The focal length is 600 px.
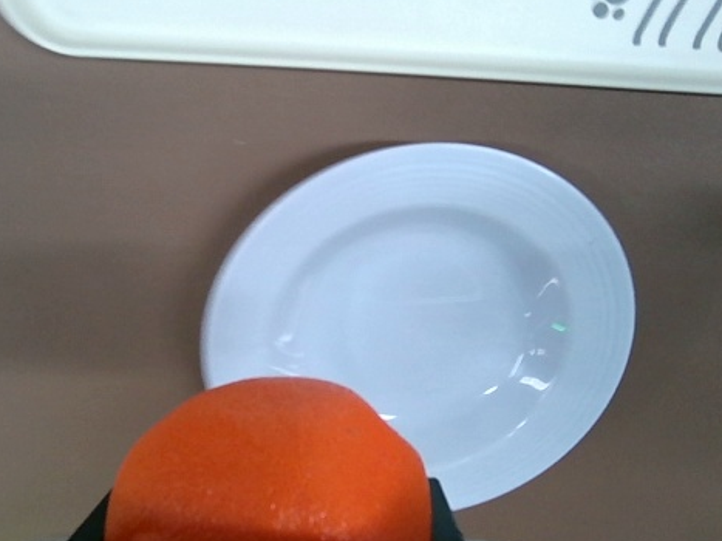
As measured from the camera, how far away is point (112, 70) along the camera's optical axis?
0.884ft

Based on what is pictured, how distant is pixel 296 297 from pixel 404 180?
8.0 cm

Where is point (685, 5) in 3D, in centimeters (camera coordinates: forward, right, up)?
(28.4, 14.5, 11.9)

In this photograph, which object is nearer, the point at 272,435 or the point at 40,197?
the point at 272,435

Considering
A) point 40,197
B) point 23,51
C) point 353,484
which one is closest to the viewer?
point 353,484

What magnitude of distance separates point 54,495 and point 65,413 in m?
0.066

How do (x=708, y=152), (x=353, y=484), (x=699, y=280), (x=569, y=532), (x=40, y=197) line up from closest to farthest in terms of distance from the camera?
1. (x=353, y=484)
2. (x=40, y=197)
3. (x=708, y=152)
4. (x=699, y=280)
5. (x=569, y=532)

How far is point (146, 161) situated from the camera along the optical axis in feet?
0.943

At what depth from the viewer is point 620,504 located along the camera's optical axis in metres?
0.408

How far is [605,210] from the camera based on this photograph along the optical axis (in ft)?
1.063

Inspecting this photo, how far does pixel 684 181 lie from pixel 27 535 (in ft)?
1.467

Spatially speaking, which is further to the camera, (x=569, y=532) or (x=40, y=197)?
(x=569, y=532)

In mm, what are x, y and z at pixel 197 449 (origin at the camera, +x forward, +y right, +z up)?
(114, -32, -35)

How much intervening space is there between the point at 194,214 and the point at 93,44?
0.089 meters

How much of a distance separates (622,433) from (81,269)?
1.107 feet

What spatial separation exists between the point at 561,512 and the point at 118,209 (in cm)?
34.2

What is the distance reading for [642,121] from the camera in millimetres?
306

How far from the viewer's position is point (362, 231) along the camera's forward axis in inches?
11.58

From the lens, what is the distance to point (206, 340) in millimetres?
295

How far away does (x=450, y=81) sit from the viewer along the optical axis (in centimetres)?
28.9

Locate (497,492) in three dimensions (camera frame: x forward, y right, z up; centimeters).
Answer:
(36.5, 8.2, -13.5)

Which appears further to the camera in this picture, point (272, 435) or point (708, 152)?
point (708, 152)

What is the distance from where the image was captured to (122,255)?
30.5 centimetres
